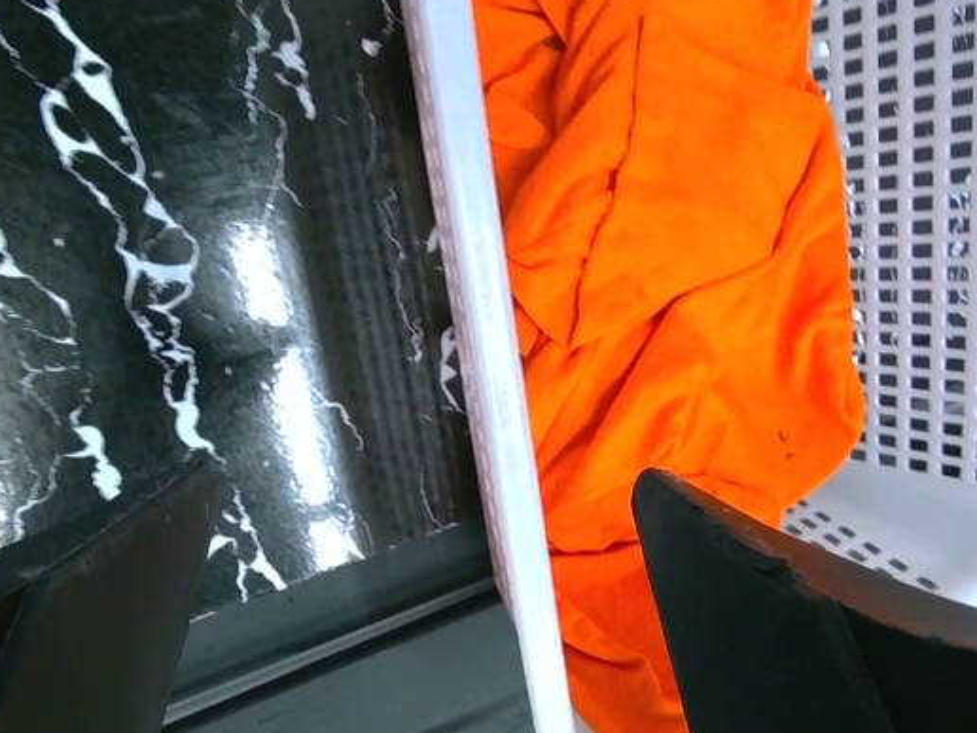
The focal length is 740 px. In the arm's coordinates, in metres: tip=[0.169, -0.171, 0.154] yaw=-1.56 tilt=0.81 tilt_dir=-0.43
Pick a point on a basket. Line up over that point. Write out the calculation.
Basket: at (921, 40)
Going straight down, the gripper lands at: (269, 385)
Gap right in the image ≈ 0.259 m
Gap up in the image ≈ 0.143 m
Image right, in the arm's axes = (cos(yaw), sin(yaw)) = (cos(-1.56), sin(-1.56)) = (0.011, -1.000)
Image up, in the arm's axes = (-sin(yaw), cos(yaw)) = (1.000, 0.011)
Move = gap right × image right + gap up × image up = 0.259 × (0.011, -1.000) + 0.143 × (1.000, 0.011) = (0.146, -0.257) m
Target = tip + move = (0.169, -0.171) + (0.146, -0.257) = (0.315, -0.428) m
Length of the move = √(0.146² + (-0.257)²) = 0.296 m
Already lined up (within 0.02 m)? 0.296 ≥ 0.02, so no
